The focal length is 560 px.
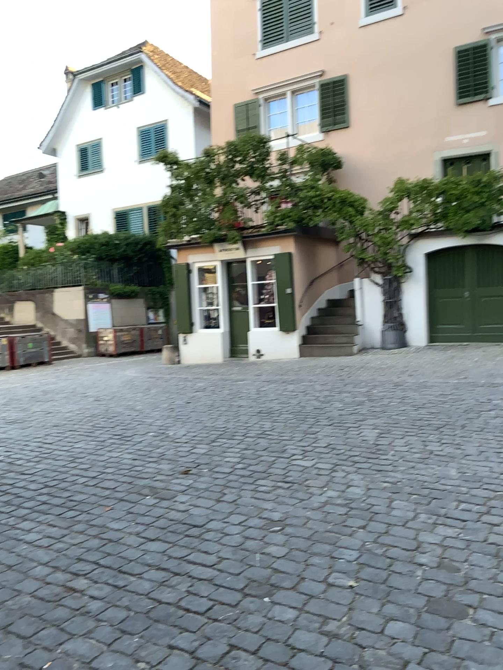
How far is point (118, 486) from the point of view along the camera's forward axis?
414 centimetres

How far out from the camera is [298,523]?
10.7ft

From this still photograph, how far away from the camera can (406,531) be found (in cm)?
308

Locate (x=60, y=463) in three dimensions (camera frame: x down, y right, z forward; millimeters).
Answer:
(1185, -1660, 4871)

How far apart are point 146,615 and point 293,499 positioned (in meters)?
1.41

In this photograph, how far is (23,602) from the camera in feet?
8.55

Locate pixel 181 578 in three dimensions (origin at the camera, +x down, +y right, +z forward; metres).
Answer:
(1.22, -0.34, 2.72)

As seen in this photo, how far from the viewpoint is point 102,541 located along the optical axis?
3.19 meters

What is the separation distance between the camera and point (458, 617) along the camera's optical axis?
229 centimetres

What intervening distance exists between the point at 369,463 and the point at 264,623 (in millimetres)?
2136

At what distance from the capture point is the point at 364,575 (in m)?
2.63

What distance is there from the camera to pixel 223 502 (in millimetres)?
3689

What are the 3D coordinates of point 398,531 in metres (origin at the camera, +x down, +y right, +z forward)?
(1.13, 0.82, 3.08)

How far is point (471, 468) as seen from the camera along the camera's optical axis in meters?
3.99
